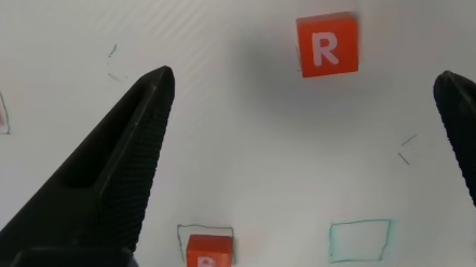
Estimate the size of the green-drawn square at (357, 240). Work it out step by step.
Actual size ≈ 4.3 cm
Edge pixels: (330, 242), (389, 239)
Size in the image = √((389 − 330)² + (242 − 239)²) = 59 px
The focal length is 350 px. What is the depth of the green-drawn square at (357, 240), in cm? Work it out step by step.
Depth = focal length × actual size ÷ size in the image = 350 × 4.3 ÷ 59 = 25.5 cm
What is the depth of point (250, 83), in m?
0.201
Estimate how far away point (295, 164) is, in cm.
22.4
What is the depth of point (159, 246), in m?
0.253
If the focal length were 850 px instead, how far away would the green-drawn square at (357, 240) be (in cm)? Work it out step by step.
Depth = focal length × actual size ÷ size in the image = 850 × 4.3 ÷ 59 = 61.9 cm
